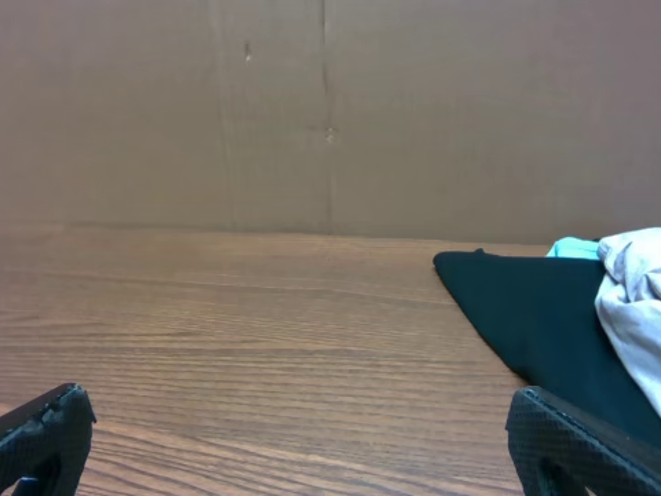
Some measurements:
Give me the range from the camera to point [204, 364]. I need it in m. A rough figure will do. roughly 0.39 m
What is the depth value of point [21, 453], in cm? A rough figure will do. roughly 7 cm
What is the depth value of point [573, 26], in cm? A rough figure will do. roughly 51 cm
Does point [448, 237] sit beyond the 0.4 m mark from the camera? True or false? true
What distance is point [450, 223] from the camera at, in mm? roughly 633 mm
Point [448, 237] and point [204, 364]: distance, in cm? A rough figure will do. roughly 39 cm
